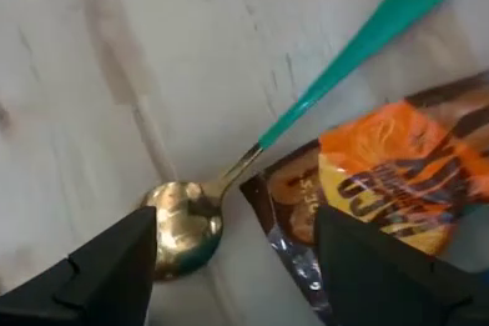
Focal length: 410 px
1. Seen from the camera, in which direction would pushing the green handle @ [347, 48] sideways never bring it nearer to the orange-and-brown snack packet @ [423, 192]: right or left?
Left
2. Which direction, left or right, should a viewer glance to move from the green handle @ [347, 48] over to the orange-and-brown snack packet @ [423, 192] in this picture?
Right
